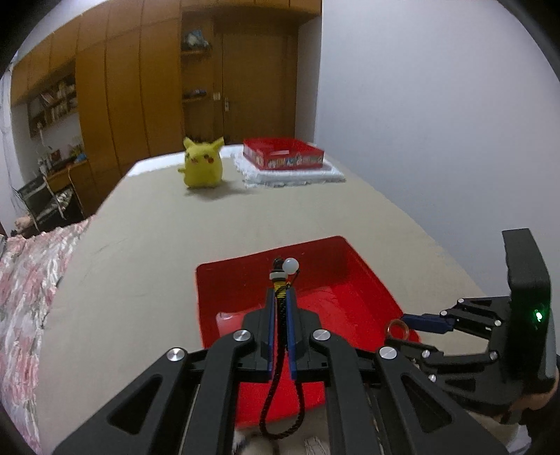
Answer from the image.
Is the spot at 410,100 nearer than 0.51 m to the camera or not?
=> no
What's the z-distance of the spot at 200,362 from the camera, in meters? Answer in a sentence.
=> The depth of the spot at 200,362 is 0.065 m.
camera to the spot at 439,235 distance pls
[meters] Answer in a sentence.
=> Along the camera's viewing axis, the spot at 439,235 is 0.959 m out.
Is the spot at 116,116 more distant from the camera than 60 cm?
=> yes
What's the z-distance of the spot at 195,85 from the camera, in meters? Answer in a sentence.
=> The range from the camera to the spot at 195,85 is 1.611 m.
